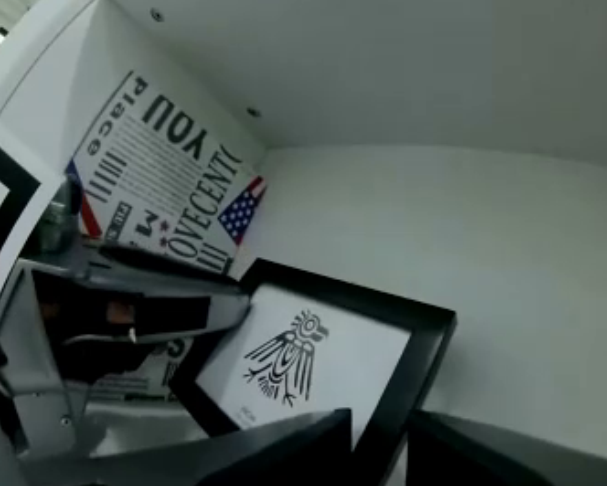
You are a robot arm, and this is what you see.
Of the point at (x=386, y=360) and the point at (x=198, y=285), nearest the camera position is the point at (x=386, y=360).
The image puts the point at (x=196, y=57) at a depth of 23.5 centimeters.
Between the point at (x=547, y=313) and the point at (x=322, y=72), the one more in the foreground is the point at (x=547, y=313).
